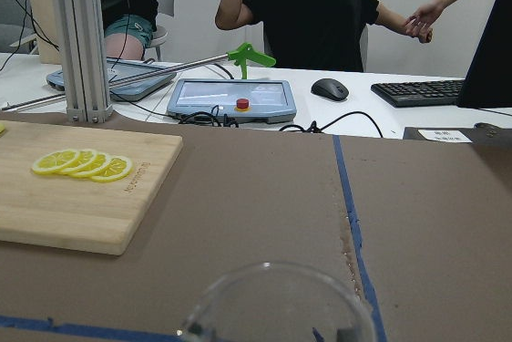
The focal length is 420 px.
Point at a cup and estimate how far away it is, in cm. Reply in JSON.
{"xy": [281, 301], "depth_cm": 37.4}
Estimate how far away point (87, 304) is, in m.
0.36
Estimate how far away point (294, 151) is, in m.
0.63
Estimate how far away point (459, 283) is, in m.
0.40
